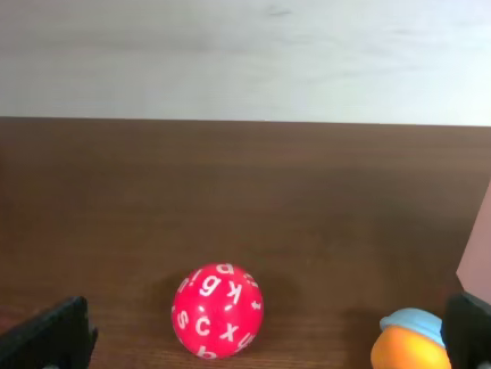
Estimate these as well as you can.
Question: To tow the ball farther from the blue cap at x=418, y=320, which way should the robot drag it, left or right?
Answer: Left

Question: If something is placed just right of the blue cap at x=418, y=320 in the picture, is it on the side of the blue cap at x=418, y=320 that faces the ball?
Answer: No

